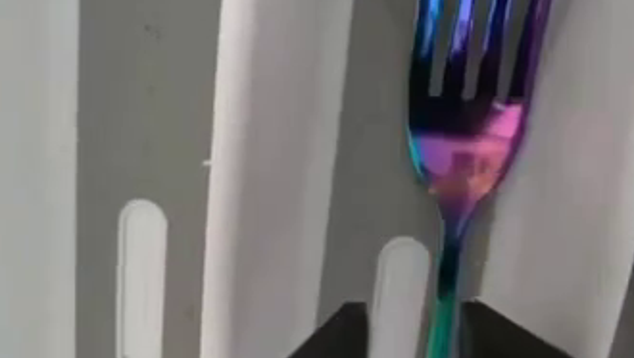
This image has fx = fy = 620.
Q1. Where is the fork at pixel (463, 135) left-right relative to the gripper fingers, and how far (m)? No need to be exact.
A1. Right by 0.01 m

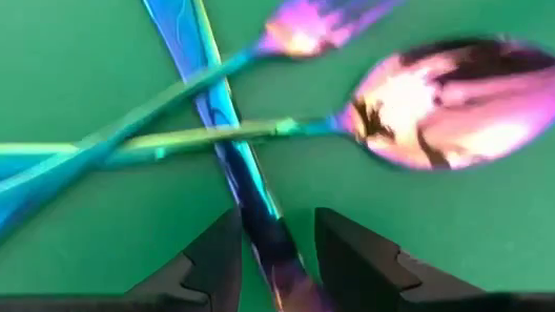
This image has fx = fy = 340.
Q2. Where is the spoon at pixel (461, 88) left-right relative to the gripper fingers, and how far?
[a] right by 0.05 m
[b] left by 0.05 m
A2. [a] right by 0.05 m

